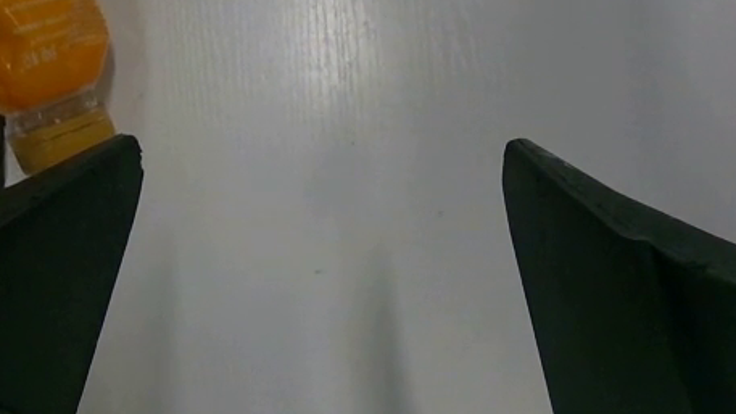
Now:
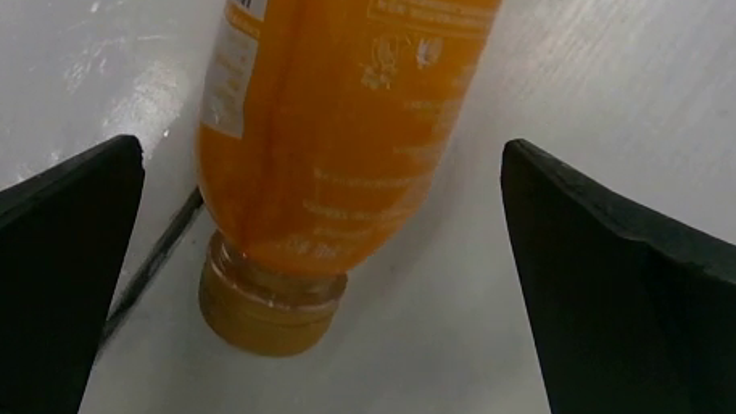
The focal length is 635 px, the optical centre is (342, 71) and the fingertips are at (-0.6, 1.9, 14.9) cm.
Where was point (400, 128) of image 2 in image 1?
out of view
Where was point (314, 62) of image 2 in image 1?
out of view
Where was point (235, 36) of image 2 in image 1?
out of view
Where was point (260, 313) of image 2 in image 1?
[54, 131]
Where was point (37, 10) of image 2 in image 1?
out of view
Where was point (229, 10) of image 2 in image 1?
out of view
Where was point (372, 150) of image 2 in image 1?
out of view
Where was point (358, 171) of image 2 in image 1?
out of view
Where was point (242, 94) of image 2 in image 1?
out of view
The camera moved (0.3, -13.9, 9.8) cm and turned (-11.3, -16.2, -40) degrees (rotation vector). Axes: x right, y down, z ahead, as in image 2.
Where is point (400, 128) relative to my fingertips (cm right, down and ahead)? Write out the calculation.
Match in image 1: out of view, so can't triangulate
Estimated depth ≈ 13.7 cm
Right of the camera = (x − centre x) × depth / focal length = (400 − 342) × 13.7 / 635 = 1.3 cm
Down from the camera = (y − centre y) × depth / focal length = (128 − 71) × 13.7 / 635 = 1.2 cm
From the fingertips = (right, down, depth) − fingertips = (1.3, 1.2, 13.7) − (-0.6, 1.9, 14.9) = (1.9, -0.7, -1.2) cm
If I closed now, would that point be between the fingertips? maybe
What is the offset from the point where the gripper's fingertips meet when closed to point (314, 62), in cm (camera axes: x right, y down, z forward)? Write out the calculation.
Match in image 1: out of view, so can't triangulate
Estimated depth ≈ 13.2 cm
Right of the camera = (x − centre x) × depth / focal length = (314 − 342) × 13.2 / 635 = -0.6 cm
Down from the camera = (y − centre y) × depth / focal length = (62 − 71) × 13.2 / 635 = -0.2 cm
From the fingertips = (right, down, depth) − fingertips = (-0.6, -0.2, 13.2) − (-0.6, 1.9, 14.9) = (0.0, -2.1, -1.7) cm
If I closed now, would that point be between the fingertips? no
